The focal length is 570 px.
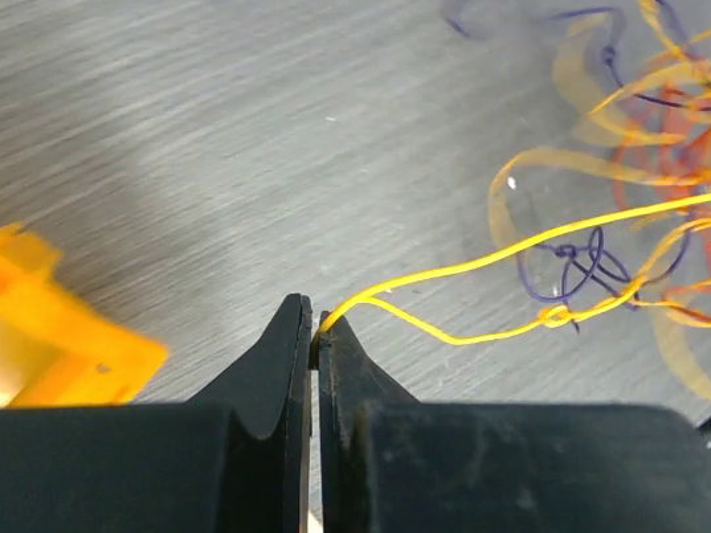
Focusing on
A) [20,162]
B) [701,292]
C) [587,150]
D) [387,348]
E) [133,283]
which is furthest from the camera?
[701,292]

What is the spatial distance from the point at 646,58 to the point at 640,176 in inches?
2.41

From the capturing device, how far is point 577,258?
11.83 inches

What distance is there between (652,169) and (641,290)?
66mm

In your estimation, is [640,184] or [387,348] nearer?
[387,348]

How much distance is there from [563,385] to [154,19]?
0.261m

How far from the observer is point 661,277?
0.327 m

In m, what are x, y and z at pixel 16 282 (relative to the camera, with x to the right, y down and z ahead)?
(-0.080, 0.004, 0.131)

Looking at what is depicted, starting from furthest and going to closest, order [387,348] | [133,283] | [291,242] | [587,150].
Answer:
[587,150], [387,348], [291,242], [133,283]

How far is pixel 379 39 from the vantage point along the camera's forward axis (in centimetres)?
24.1

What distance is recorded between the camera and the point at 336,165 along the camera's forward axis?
0.241 metres

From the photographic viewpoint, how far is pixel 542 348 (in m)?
0.299

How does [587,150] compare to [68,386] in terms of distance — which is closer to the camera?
[68,386]

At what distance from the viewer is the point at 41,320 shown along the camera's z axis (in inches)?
5.33

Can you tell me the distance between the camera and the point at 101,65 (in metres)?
0.200

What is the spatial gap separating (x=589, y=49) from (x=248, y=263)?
0.200 meters

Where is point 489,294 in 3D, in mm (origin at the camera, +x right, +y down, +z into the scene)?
(64, 13, 282)

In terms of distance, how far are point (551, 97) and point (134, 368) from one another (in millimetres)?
226

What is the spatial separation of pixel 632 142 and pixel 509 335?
0.122m

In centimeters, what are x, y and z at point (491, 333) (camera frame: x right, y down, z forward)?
(6.6, 3.3, 28.5)

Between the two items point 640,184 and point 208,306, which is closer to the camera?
point 208,306

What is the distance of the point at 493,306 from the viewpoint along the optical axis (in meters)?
0.284

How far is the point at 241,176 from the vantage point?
22.6 centimetres
